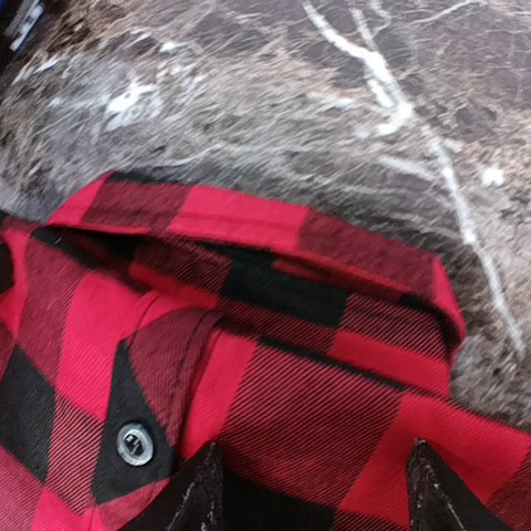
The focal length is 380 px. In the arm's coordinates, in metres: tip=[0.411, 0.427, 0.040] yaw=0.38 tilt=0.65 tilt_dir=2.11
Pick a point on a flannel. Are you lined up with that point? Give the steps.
Flannel: pixel (302, 376)
Spot straight below the gripper: (315, 458)
Gap right in the image: about -0.002 m
Gap up in the image: about 0.024 m
Image right, in the arm's axes = (cos(yaw), sin(yaw)) = (cos(0.38), sin(0.38)) = (0.929, 0.371)
Image up, in the arm's axes = (-sin(yaw), cos(yaw)) = (-0.371, 0.929)
Move = gap right * image right + gap up * image up = -0.002 * (0.929, 0.371) + 0.024 * (-0.371, 0.929) = (-0.011, 0.022) m
Goal = tip + move = (0.411, 0.427) + (-0.011, 0.022) = (0.400, 0.449) m
Length of the move = sqrt((-0.011)^2 + 0.022^2) = 0.025 m
Lined up (within 0.02 m)? 0.025 >= 0.02, so no
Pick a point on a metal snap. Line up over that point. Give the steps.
Metal snap: pixel (136, 444)
Spot straight below the gripper: (315, 458)
Gap right in the image: about -0.046 m
Gap up in the image: about 0.002 m
Image right, in the arm's axes = (cos(yaw), sin(yaw)) = (cos(0.38), sin(0.38)) = (0.929, 0.371)
Image up, in the arm's axes = (-sin(yaw), cos(yaw)) = (-0.371, 0.929)
Move = gap right * image right + gap up * image up = -0.046 * (0.929, 0.371) + 0.002 * (-0.371, 0.929) = (-0.043, -0.015) m
Goal = tip + move = (0.411, 0.427) + (-0.043, -0.015) = (0.368, 0.412) m
Length of the move = sqrt((-0.043)^2 + (-0.015)^2) = 0.046 m
Lined up before the move (within 0.02 m)? 0.046 >= 0.02, so no
